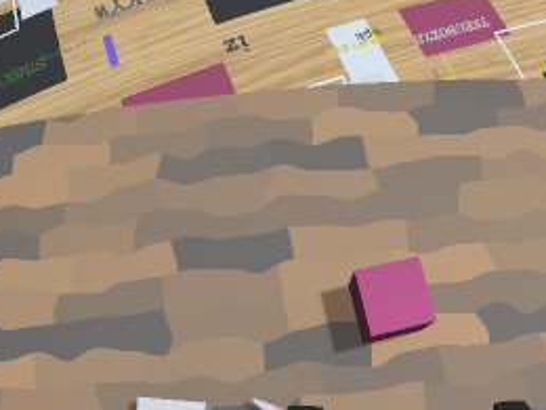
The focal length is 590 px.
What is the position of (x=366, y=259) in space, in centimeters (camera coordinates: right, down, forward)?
(4.1, 2.4, 25.3)

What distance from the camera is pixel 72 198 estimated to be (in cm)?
26.7

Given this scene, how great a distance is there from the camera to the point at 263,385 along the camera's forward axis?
235mm

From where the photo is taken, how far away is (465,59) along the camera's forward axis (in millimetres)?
291

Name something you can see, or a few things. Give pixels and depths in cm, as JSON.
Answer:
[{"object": "cube", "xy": [391, 299], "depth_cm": 22.0}]

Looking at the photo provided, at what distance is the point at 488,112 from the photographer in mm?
277

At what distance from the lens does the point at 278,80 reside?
28.8 centimetres

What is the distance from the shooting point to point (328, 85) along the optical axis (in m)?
0.29

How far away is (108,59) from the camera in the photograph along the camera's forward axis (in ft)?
0.97

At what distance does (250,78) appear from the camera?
289 millimetres
